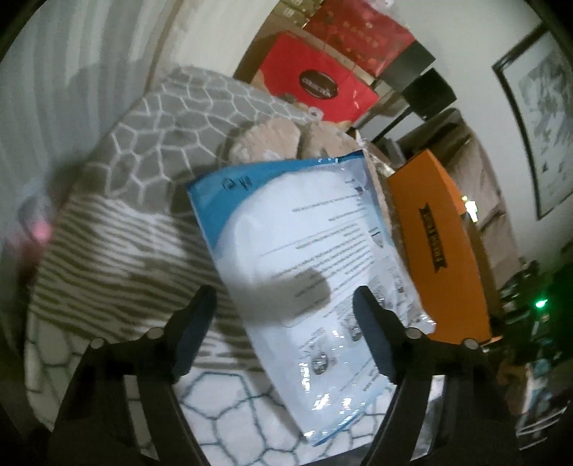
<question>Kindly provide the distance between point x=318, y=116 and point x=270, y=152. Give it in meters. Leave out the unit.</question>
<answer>0.524</answer>
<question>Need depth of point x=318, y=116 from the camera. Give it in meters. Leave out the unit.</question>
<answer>0.602</answer>
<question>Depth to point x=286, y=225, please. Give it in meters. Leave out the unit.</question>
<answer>0.137</answer>
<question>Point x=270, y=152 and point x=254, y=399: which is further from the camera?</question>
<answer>point x=270, y=152</answer>
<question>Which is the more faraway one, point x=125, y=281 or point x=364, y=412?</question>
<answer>point x=364, y=412</answer>
